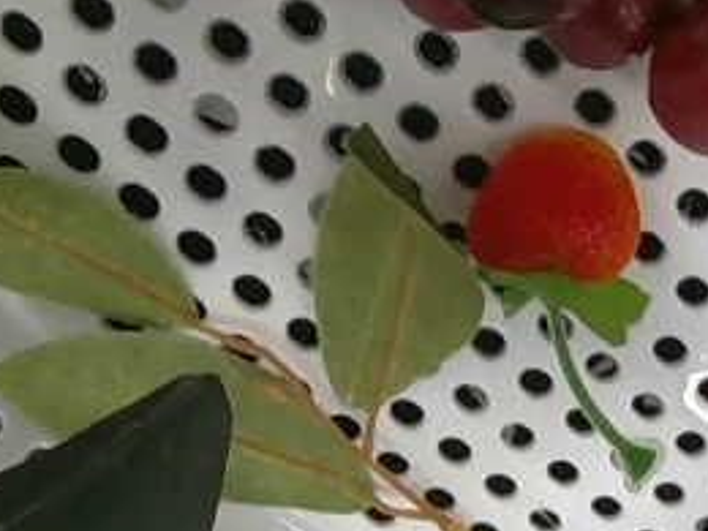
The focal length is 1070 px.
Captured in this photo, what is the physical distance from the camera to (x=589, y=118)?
0.165m

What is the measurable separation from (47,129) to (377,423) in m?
0.075

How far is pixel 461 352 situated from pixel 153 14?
0.247ft

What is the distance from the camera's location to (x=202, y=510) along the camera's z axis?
0.447 ft

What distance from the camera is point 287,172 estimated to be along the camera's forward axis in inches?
7.00

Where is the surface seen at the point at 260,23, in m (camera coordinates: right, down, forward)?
(-0.014, -0.037, 0.164)

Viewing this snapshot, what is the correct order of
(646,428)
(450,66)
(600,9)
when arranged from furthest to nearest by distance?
(646,428) > (450,66) > (600,9)

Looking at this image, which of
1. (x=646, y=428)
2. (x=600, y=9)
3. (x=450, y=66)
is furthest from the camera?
(x=646, y=428)

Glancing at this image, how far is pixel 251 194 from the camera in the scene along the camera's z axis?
0.178 m

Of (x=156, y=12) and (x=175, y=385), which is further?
(x=156, y=12)

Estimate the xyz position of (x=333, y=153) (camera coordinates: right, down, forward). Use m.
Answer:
(-0.003, -0.018, 0.173)

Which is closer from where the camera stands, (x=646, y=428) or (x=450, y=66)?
(x=450, y=66)

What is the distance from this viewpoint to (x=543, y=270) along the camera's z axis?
0.158 meters

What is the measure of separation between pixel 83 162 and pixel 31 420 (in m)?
0.043

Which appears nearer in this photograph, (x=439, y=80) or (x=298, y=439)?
(x=439, y=80)

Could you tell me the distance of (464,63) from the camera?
162 millimetres

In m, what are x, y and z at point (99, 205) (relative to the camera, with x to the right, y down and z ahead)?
(-0.040, -0.010, 0.178)

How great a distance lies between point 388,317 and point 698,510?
0.072m

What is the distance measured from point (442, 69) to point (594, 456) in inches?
3.08

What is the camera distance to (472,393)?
194mm

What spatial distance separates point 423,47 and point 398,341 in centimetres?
5.0

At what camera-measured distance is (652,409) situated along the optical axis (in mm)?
190

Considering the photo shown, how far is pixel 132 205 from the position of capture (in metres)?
0.183
